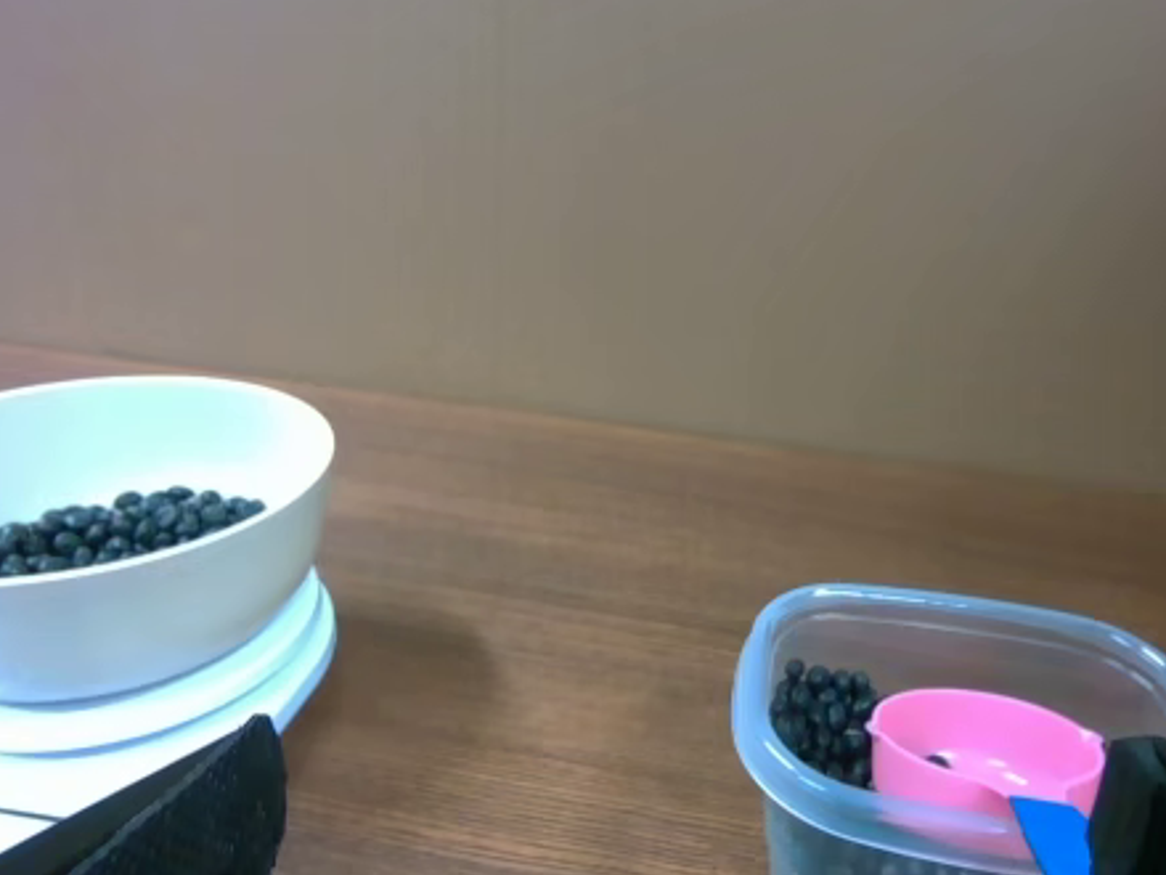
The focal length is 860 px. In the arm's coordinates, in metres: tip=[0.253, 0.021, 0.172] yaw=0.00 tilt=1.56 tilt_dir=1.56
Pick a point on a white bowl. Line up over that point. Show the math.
White bowl: at (67, 635)
Spot straight below the gripper: below the image
Error right in the image ≈ -0.185 m
Error up in the image ≈ 0.140 m
Image right, in the arm's axes = (cos(yaw), sin(yaw)) = (cos(0.00), sin(0.00)) = (1.000, 0.000)
Image up, in the arm's axes = (-sin(yaw), cos(yaw)) = (0.000, 1.000)
Move = error right * image right + error up * image up = -0.185 * (1.000, 0.000) + 0.140 * (0.000, 1.000) = (-0.185, 0.140) m
New position = tip + move = (0.253, 0.021) + (-0.185, 0.140) = (0.068, 0.161) m
Length of the move = sqrt((-0.185)^2 + 0.140^2) = 0.232 m
Already lined up (within 0.02 m)? 0.232 >= 0.02, so no
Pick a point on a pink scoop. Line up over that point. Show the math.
Pink scoop: at (1010, 751)
Spot straight below the gripper: below the image
Error right in the image ≈ 0.124 m
Error up in the image ≈ 0.162 m
Image right, in the arm's axes = (cos(yaw), sin(yaw)) = (cos(0.00), sin(0.00)) = (1.000, 0.000)
Image up, in the arm's axes = (-sin(yaw), cos(yaw)) = (0.000, 1.000)
Move = error right * image right + error up * image up = 0.124 * (1.000, 0.000) + 0.162 * (0.000, 1.000) = (0.124, 0.162) m
New position = tip + move = (0.253, 0.021) + (0.124, 0.162) = (0.377, 0.183) m
Length of the move = sqrt(0.124^2 + 0.162^2) = 0.204 m
Already lined up (within 0.02 m)? 0.204 >= 0.02, so no
